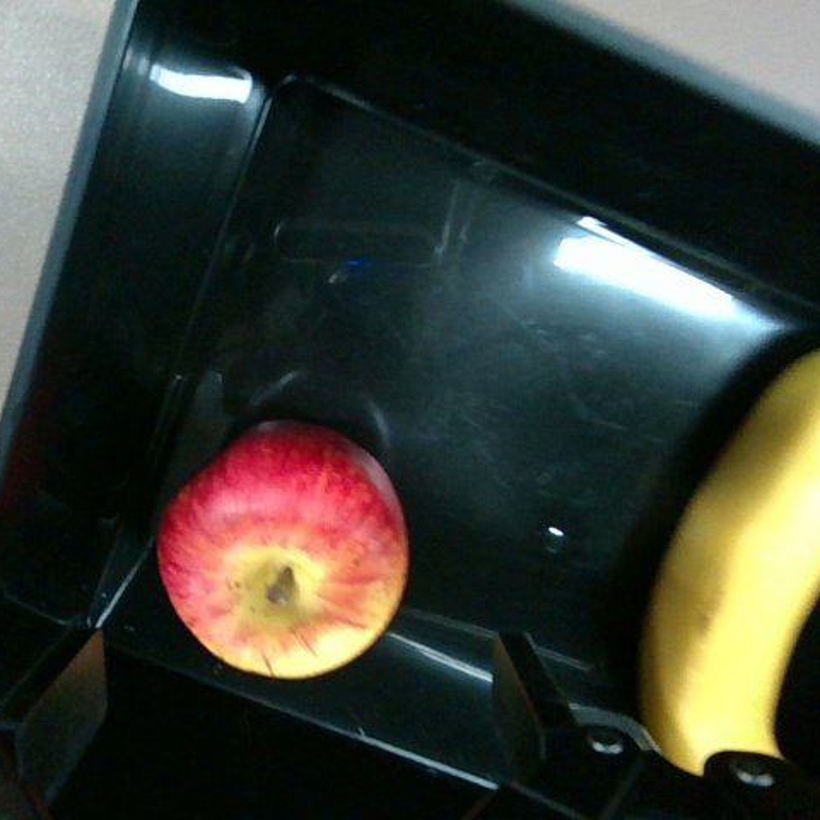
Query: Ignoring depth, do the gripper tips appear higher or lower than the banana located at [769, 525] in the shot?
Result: lower
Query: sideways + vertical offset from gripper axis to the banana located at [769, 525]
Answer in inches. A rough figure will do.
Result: 6 in right, 1 in up
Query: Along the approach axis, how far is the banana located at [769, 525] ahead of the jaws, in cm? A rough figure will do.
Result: 4 cm
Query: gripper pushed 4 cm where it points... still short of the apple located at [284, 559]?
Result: no
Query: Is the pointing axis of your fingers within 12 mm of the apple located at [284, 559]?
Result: no
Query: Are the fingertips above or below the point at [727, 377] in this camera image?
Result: below
